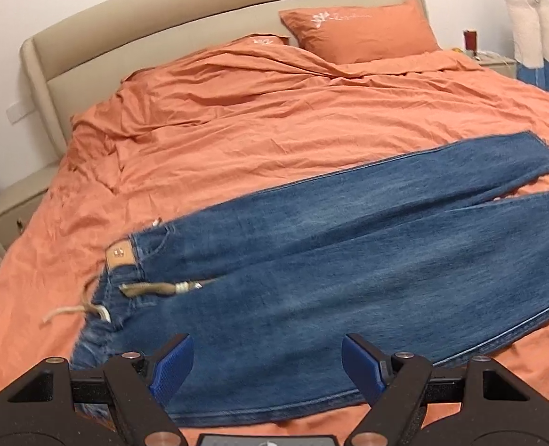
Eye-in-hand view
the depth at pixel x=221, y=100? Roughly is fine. 112 cm.
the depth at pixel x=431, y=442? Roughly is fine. 5 cm.
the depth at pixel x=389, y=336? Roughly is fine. 34 cm.
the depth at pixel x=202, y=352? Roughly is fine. 35 cm.
